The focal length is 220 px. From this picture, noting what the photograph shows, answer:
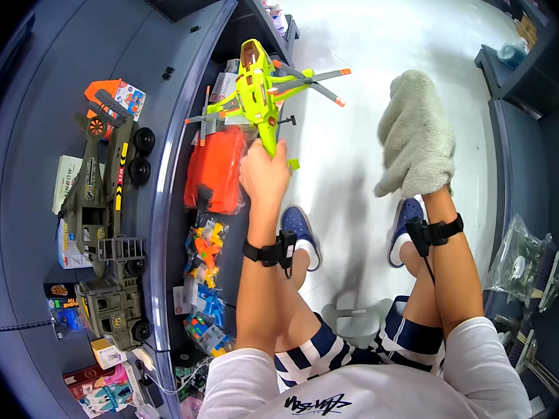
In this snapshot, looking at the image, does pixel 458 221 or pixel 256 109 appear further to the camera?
pixel 256 109

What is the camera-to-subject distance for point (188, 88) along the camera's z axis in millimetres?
469

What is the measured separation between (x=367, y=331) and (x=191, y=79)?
1.184 meters

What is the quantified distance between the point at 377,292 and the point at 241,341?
0.756 meters

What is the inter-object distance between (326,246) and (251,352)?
0.690m

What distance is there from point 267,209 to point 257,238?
1.98 inches

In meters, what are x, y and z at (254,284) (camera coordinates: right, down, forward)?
(-0.043, 0.126, 0.345)

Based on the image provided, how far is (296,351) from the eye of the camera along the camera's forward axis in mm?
391

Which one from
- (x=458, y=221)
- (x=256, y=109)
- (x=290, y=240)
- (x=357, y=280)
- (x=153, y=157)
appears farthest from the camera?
(x=357, y=280)

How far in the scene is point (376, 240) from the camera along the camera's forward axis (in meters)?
0.868

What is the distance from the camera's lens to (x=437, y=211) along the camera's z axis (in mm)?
254

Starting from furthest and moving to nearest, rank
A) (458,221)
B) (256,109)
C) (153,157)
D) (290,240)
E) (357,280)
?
(357,280)
(153,157)
(290,240)
(256,109)
(458,221)

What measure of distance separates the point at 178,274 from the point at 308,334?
2.395ft

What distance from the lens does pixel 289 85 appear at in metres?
0.282

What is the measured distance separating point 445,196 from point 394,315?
35.2 centimetres

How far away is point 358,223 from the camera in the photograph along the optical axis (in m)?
0.885

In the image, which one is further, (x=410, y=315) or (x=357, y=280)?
(x=357, y=280)

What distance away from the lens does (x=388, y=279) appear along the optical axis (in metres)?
0.844

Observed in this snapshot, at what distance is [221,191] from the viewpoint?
0.867m

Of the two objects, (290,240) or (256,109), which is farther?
(290,240)

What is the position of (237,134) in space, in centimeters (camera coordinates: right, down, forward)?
(-18.1, -32.0, 86.7)

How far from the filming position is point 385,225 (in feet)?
2.795

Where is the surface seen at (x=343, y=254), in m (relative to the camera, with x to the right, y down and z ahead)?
(0.281, 0.199, 0.900)
